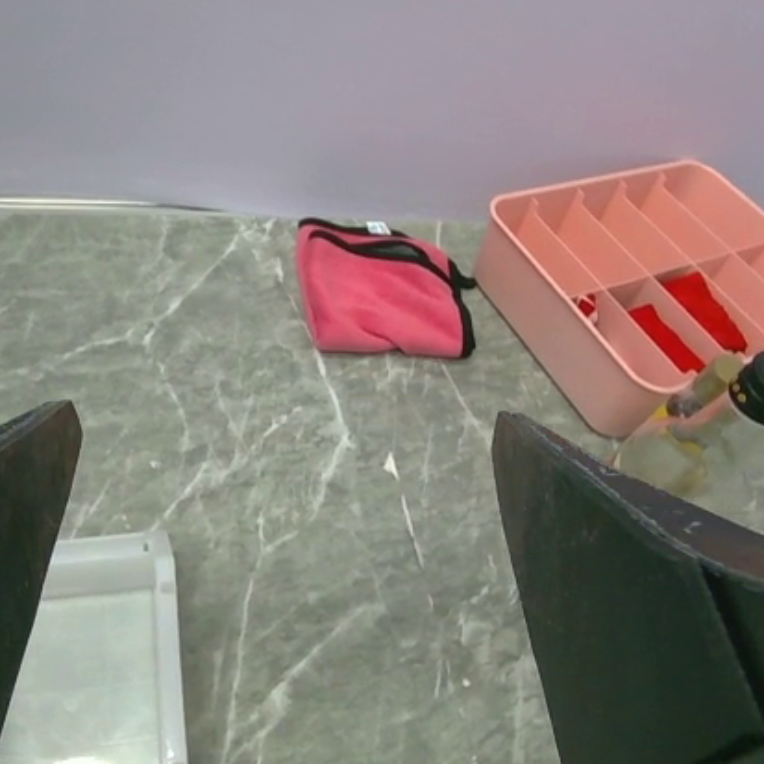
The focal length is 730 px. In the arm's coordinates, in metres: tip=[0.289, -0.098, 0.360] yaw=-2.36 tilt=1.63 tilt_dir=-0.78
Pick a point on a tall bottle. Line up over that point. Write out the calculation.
Tall bottle: pixel (726, 417)
Going straight down, the gripper lands: below the image
Offset right in the image ≈ 0.231 m
Offset up in the image ≈ 0.124 m
Image right, in the arm's axes = (cos(yaw), sin(yaw)) = (cos(-2.36), sin(-2.36)) = (-0.710, -0.704)
Image up, in the arm's axes = (-sin(yaw), cos(yaw)) = (0.704, -0.710)
Move = offset right * image right + offset up * image up = 0.231 * (-0.710, -0.704) + 0.124 * (0.704, -0.710) = (-0.077, -0.251) m
Goal = tip + move = (0.289, -0.098) + (-0.077, -0.251) = (0.212, -0.349) m
Length of the move = sqrt((-0.077)^2 + (-0.251)^2) = 0.263 m
Lined up already (within 0.02 m)? 0.263 >= 0.02, so no
